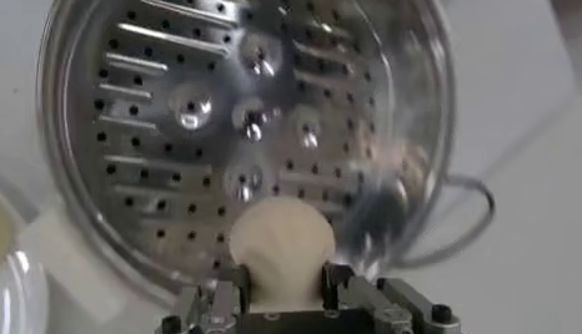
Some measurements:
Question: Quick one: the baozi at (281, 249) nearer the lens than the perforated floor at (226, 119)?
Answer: Yes

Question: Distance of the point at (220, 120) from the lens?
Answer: 34.1 cm

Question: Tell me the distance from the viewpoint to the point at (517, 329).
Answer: 72.0 cm

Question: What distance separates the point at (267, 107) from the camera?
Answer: 35.5 cm

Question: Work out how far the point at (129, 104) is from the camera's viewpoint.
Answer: 31.3 cm

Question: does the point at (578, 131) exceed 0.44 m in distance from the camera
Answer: Yes

